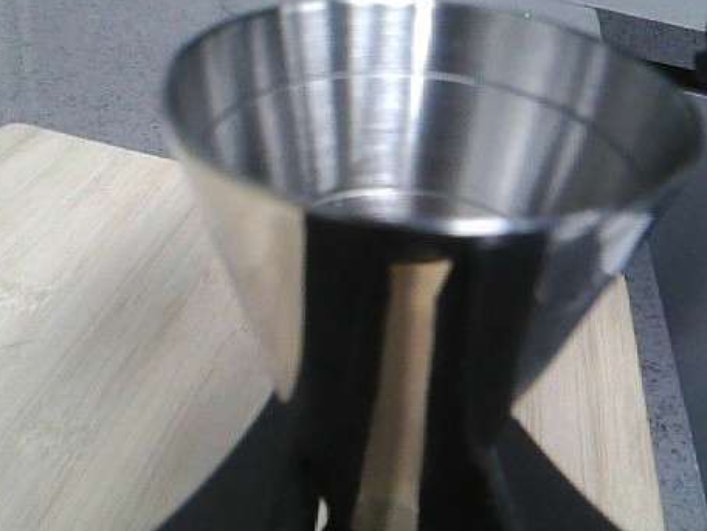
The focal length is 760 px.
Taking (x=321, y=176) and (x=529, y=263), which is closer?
(x=529, y=263)

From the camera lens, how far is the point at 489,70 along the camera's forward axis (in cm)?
11.0

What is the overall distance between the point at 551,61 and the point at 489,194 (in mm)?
22

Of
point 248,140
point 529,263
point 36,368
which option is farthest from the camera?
point 36,368

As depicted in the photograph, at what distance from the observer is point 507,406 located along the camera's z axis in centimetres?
7.8

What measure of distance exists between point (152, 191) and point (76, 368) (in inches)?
3.90

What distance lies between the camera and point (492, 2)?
0.683 metres

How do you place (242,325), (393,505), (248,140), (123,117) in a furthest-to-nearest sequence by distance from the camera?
(123,117) > (242,325) > (248,140) > (393,505)

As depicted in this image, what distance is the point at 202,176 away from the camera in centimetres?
6.9

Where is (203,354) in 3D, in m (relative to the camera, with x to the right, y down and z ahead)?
(-0.048, 0.028, 0.250)

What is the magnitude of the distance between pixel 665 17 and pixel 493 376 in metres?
0.769

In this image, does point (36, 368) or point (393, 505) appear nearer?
point (393, 505)

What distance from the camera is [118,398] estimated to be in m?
0.232

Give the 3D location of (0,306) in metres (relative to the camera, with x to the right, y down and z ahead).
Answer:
(-0.113, 0.013, 0.254)

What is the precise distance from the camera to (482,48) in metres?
0.110

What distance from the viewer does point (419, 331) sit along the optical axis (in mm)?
64

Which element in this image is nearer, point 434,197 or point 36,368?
point 434,197

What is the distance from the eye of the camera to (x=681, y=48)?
2.426ft

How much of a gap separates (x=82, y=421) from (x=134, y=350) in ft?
0.097

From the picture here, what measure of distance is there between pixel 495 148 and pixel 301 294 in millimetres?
57

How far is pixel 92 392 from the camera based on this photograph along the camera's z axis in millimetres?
232

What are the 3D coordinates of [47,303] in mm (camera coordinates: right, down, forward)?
(-100, 12, 258)
